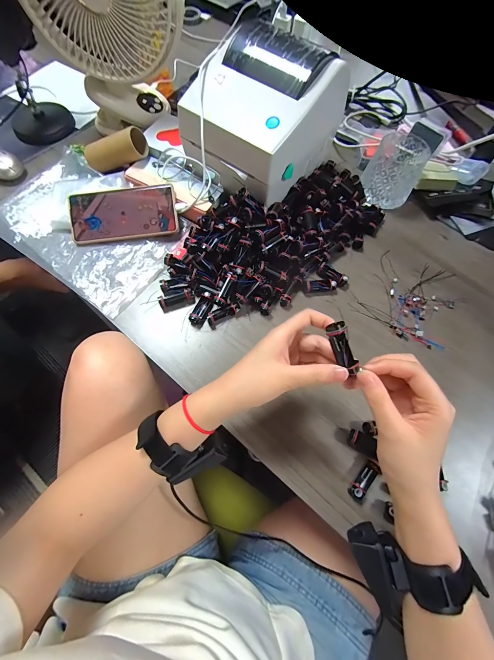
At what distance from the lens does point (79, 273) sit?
16.63 inches

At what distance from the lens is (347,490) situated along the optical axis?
0.323 meters

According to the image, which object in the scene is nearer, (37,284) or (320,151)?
(320,151)

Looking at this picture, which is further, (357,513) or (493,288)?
(493,288)

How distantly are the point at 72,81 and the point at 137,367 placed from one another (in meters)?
0.770

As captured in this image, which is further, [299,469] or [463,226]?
[463,226]

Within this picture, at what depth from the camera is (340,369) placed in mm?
248

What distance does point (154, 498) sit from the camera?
0.363 metres

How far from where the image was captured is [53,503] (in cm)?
27.2

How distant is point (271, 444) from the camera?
33.9 cm

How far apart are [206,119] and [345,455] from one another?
1.537 feet

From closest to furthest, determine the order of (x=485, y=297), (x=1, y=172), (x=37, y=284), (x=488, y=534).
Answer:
(x=488, y=534) → (x=485, y=297) → (x=1, y=172) → (x=37, y=284)

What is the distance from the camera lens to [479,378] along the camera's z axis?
14.96 inches

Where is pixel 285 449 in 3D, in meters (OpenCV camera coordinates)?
(0.046, 0.142, 0.339)

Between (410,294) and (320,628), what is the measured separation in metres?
0.473

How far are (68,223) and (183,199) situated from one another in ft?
0.599

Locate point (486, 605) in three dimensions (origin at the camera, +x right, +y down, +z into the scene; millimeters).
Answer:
(247, 284, 292)

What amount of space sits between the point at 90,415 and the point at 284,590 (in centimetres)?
36.4

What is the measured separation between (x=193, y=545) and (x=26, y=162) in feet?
2.286

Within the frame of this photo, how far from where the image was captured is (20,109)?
1.690 ft

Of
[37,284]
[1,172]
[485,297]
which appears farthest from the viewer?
[37,284]

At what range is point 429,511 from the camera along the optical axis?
0.234 metres

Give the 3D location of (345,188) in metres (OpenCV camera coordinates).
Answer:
(0.158, -0.226, 0.454)
